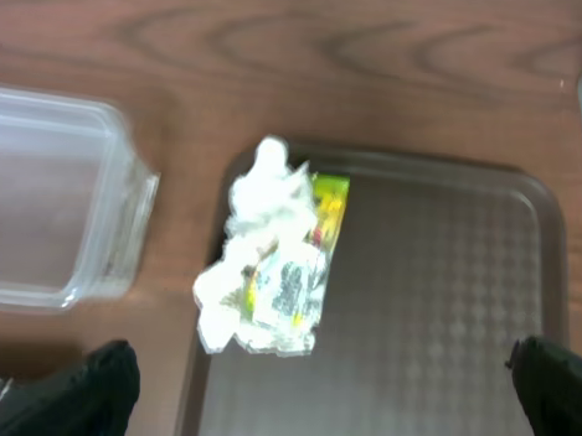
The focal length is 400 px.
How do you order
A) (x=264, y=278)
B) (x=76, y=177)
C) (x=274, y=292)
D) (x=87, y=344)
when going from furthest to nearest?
(x=76, y=177), (x=87, y=344), (x=274, y=292), (x=264, y=278)

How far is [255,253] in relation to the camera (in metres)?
0.295

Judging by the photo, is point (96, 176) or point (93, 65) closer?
point (96, 176)

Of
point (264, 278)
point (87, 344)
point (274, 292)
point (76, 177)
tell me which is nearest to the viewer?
point (264, 278)

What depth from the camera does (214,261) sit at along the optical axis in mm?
349

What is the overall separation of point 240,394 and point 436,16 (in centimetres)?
40.6

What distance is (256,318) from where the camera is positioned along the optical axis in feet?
0.999

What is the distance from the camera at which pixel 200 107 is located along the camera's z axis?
382 mm

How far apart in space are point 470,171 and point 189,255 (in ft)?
0.866

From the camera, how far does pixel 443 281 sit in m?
0.340

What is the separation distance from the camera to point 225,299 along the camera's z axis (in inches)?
11.03

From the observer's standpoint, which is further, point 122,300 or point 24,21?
point 24,21

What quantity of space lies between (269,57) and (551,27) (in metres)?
0.299

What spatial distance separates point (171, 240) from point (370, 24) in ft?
0.943

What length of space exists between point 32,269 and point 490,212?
0.397 metres

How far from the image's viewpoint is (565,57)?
0.393m

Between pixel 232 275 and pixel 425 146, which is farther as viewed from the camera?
pixel 425 146

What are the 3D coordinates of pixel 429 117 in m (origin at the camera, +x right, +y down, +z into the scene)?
(0.134, -0.097, 0.378)

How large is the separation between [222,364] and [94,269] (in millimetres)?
130

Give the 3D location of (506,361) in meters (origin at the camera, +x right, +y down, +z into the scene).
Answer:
(0.181, 0.120, 0.323)

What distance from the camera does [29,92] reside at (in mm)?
388

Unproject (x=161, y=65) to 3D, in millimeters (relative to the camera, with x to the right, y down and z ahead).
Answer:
(-122, -146, 393)

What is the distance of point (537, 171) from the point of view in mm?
365
